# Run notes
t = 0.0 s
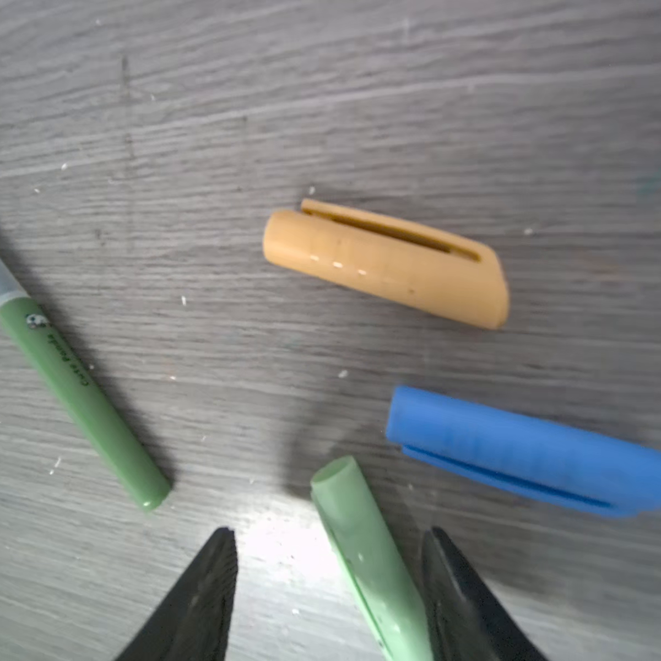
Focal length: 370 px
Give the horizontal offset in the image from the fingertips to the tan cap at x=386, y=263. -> Right by 14 mm
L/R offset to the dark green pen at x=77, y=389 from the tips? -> Left by 80 mm
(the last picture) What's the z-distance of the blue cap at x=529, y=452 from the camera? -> Approximately 79 mm
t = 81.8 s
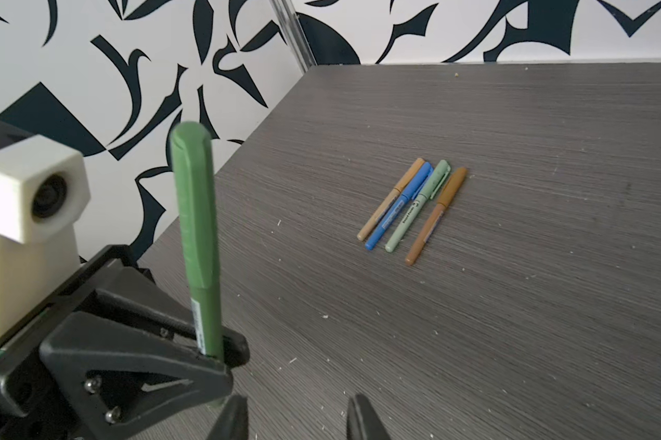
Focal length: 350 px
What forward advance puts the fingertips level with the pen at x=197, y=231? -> Approximately 40 mm
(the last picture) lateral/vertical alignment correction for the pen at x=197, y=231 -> Left by 32 mm / up by 30 mm
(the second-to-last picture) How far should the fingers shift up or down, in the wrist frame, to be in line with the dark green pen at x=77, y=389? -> Up by 19 mm
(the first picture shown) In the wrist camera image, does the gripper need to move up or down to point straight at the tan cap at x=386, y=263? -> Up
